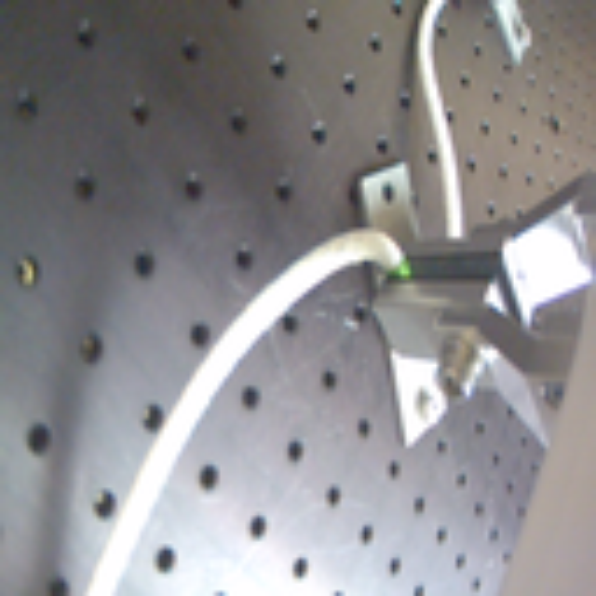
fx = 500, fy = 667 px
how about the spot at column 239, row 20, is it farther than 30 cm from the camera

Nope

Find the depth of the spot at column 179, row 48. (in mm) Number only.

148

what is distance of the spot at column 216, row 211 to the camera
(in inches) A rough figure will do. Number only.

6

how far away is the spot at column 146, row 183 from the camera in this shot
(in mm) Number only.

141

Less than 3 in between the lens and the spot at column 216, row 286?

Nope

